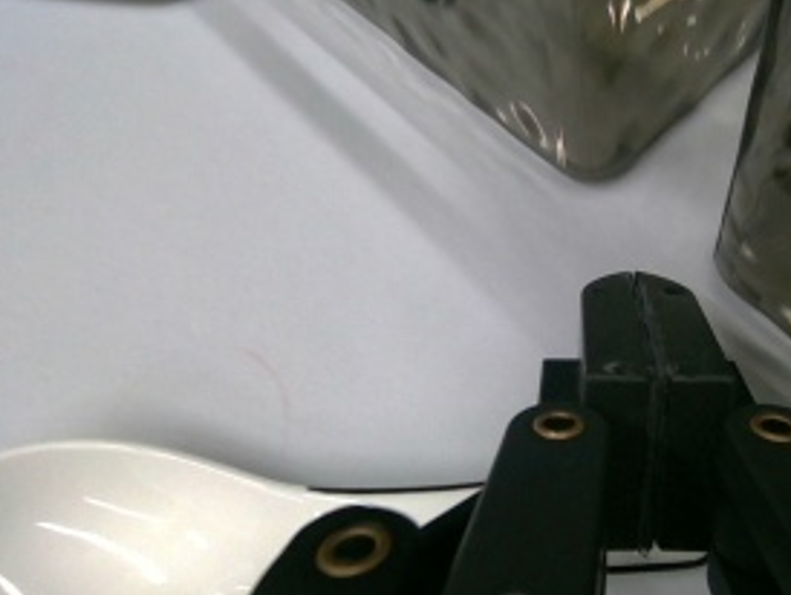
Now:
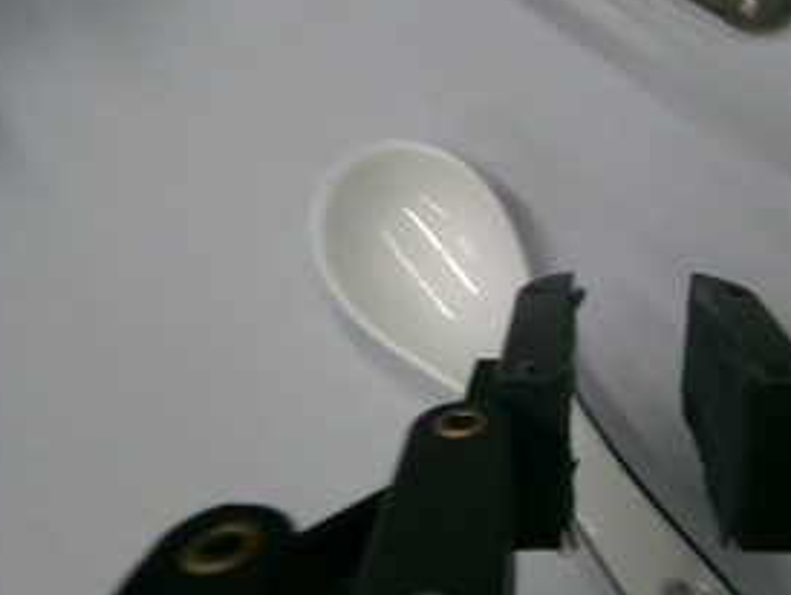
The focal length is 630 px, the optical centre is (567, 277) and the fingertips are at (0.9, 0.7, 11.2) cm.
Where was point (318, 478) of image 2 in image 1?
out of view
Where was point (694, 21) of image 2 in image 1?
[515, 161]
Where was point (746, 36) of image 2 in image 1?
[575, 184]
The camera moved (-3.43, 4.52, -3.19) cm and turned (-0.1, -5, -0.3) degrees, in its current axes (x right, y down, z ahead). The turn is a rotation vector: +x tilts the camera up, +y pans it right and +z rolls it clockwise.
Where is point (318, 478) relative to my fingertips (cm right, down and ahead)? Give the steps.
Match in image 1: out of view, so can't triangulate
Estimated depth ~ 13.9 cm
Right of the camera = (x - centre x) * depth / focal length = (318 - 567) * 13.9 / 630 = -5.5 cm
Down from the camera = (y - centre y) * depth / focal length = (478 - 277) * 13.9 / 630 = 4.4 cm
From the fingertips = (right, down, depth) - fingertips = (-5.5, 4.4, 13.9) - (0.9, 0.7, 11.2) = (-6.4, 3.7, 2.7) cm
Would closing now pinch that exact spot? no
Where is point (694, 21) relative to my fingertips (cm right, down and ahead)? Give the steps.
Match in image 1: (515, 161)
Lens distortion: small
Without the rotation = (515, 161) rotated by (0.1, 5, 0.3) degrees = (571, 160)
Shift in y = 160 - 21 = 139 px
Pixels from centre = 160 - 277 = -117 px
Depth = (focal length * move down - pixels from centre * move ahead) / shift = (630 * 4.52 - (-117) * (-3.19)) / 139 = (2847.6 - 373.23) / 139 = 2474.37 / 139 = 17.8 cm
Right of the camera = (x - centre x) * depth / focal length = (694 - 567) * 17.8 / 630 = 3.6 cm
Down from the camera = (y - centre y) * depth / focal length = (21 - 277) * 17.8 / 630 = -7.2 cm
From the fingertips = (right, down, depth) - fingertips = (3.6, -7.2, 17.8) - (0.9, 0.7, 11.2) = (2.7, -7.9, 6.6) cm
Would closing now pinch that exact spot? no
